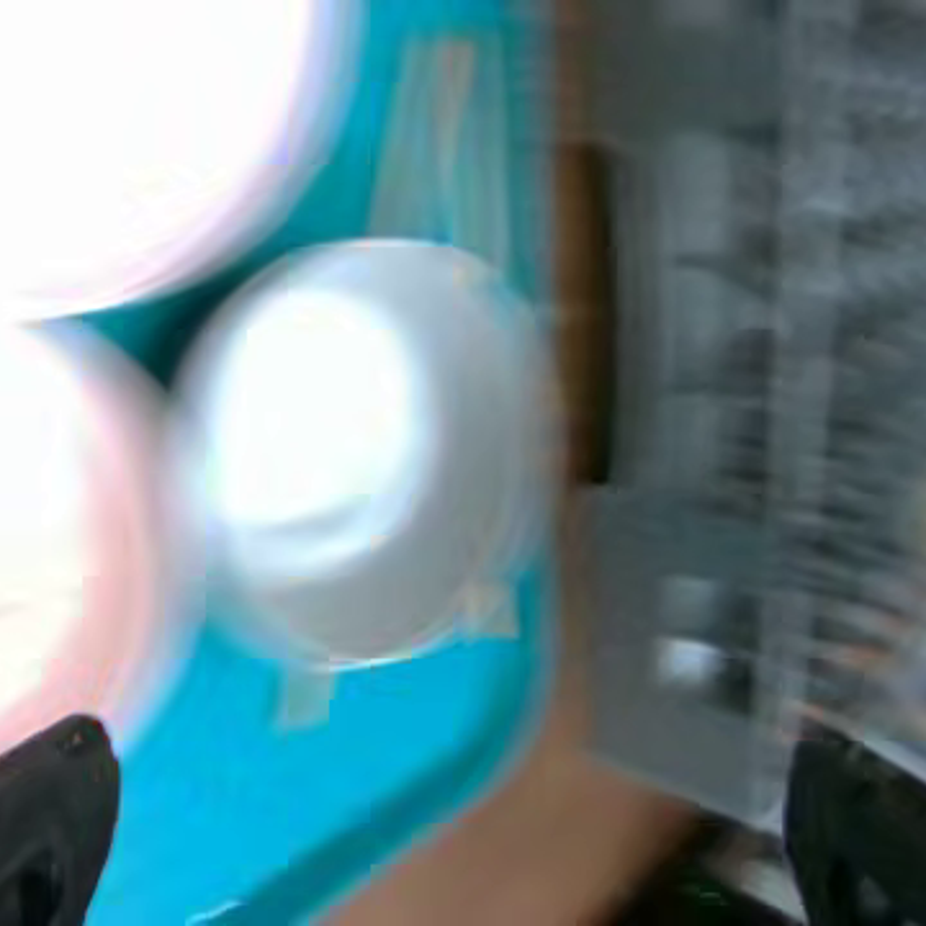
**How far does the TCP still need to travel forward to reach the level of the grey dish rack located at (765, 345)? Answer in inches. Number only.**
10.0

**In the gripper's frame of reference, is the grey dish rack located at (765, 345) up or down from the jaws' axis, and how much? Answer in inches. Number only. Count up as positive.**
-1.3

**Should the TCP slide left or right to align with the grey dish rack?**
right

